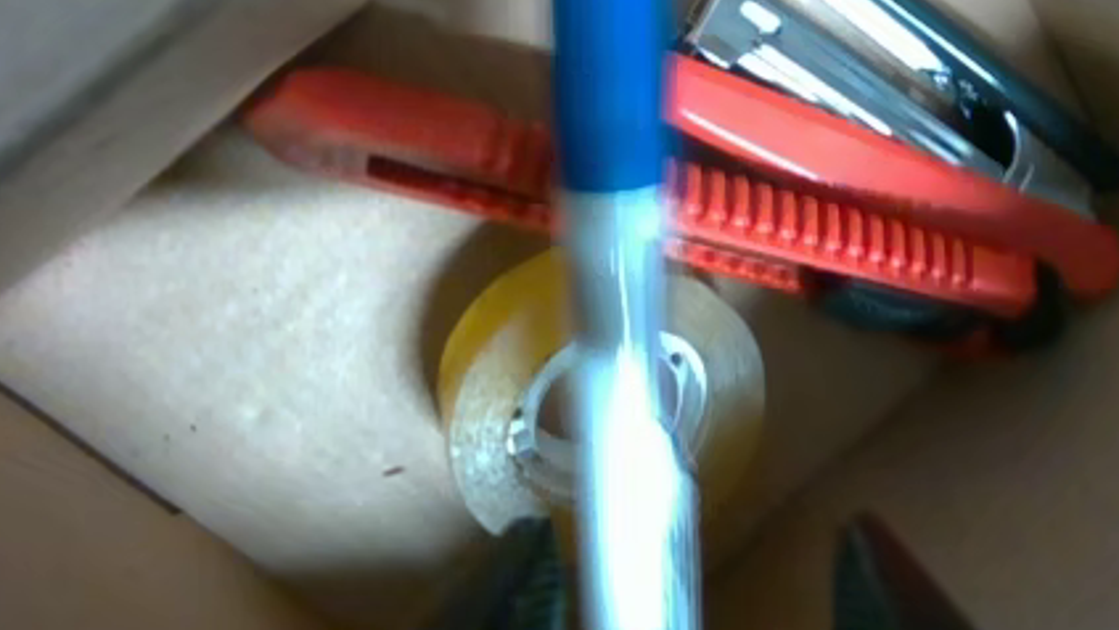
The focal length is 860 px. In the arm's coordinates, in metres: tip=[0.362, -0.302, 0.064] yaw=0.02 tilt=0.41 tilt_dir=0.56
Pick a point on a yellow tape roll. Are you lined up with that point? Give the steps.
Yellow tape roll: at (503, 353)
Spot straight below the gripper: (563, 380)
Offset right in the picture ≈ -0.010 m
Offset up in the picture ≈ 0.006 m
Picture right, in the arm's axes = (cos(yaw), sin(yaw)) = (cos(0.02), sin(0.02)) = (1.000, 0.020)
Picture up, in the arm's axes = (-sin(yaw), cos(yaw)) = (-0.020, 1.000)
Move = offset right × picture right + offset up × picture up = -0.010 × (1.000, 0.020) + 0.006 × (-0.020, 1.000) = (-0.010, 0.006) m
Goal = tip + move = (0.362, -0.302) + (-0.010, 0.006) = (0.352, -0.296) m
Length of the move = √((-0.010)² + 0.006²) = 0.012 m
Lined up (within 0.02 m)? 0.012 < 0.02, so yes
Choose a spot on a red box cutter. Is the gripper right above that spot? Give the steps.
Red box cutter: at (821, 205)
Spot straight below the gripper: (563, 380)
Offset right in the picture ≈ 0.042 m
Offset up in the picture ≈ 0.030 m
Picture right, in the arm's axes = (cos(yaw), sin(yaw)) = (cos(0.02), sin(0.02)) = (1.000, 0.020)
Picture up, in the arm's axes = (-sin(yaw), cos(yaw)) = (-0.020, 1.000)
Move = offset right × picture right + offset up × picture up = 0.042 × (1.000, 0.020) + 0.030 × (-0.020, 1.000) = (0.041, 0.031) m
Goal = tip + move = (0.362, -0.302) + (0.041, 0.031) = (0.403, -0.271) m
Length of the move = √(0.041² + 0.031²) = 0.051 m
Lined up (within 0.02 m)? 0.051 ≥ 0.02, so no
